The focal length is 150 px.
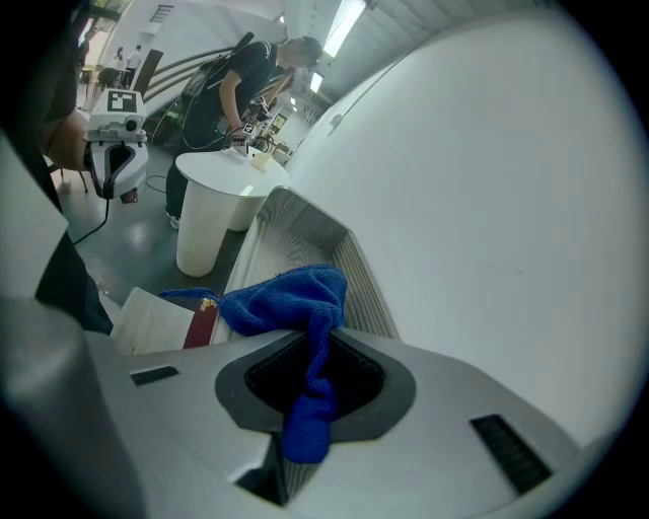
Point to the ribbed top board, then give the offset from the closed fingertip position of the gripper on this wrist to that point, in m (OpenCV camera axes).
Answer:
[293, 229], offset (-0.032, -0.086, 0.100)

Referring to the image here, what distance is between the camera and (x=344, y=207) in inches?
12.01

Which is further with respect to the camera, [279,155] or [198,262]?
[279,155]

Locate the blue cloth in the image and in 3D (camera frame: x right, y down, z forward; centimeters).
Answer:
(289,299), at (-2.3, 3.4, 10.6)

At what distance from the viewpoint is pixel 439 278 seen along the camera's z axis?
114 mm

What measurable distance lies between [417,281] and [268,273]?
5.76 inches

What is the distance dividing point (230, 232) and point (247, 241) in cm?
145.7

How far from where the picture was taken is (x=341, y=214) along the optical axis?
0.302 metres

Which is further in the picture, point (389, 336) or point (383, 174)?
point (383, 174)

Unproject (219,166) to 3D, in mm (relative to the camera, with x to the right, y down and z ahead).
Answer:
(-535, -453, 645)

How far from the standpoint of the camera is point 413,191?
175mm

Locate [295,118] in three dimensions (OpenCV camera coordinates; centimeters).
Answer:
(-77.9, -402.5, 361.3)

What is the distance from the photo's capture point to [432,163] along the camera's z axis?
16.2cm

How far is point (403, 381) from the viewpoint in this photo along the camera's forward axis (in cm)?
4.3

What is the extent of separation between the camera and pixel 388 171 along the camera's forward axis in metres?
0.231

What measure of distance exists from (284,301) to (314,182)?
568 mm

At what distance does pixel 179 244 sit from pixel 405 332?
3.702 ft

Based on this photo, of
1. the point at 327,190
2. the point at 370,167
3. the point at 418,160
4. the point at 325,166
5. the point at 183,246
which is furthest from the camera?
the point at 183,246

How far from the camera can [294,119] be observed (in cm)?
363.0
